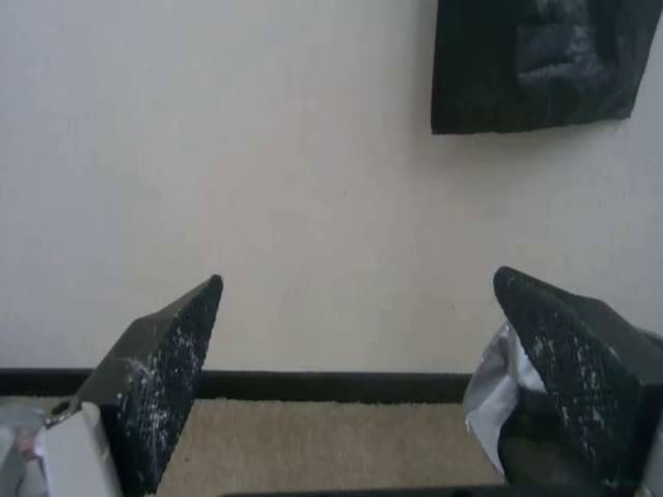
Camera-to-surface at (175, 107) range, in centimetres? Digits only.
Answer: 46.2
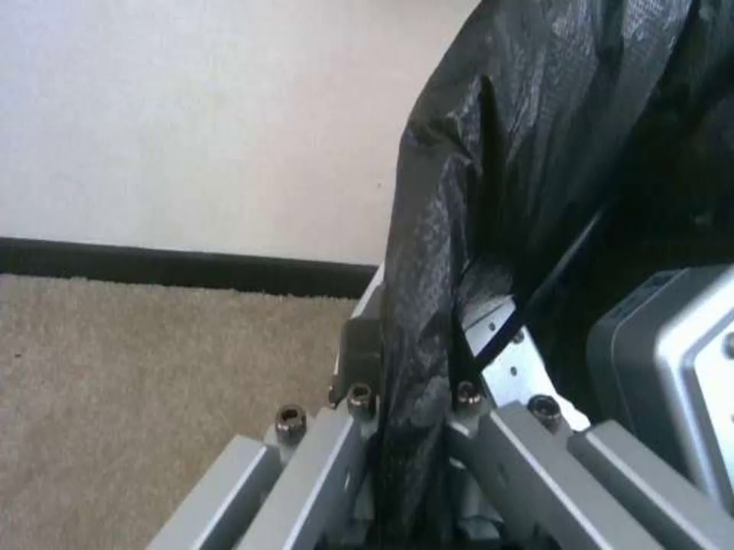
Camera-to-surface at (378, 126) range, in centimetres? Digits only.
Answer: 43.8
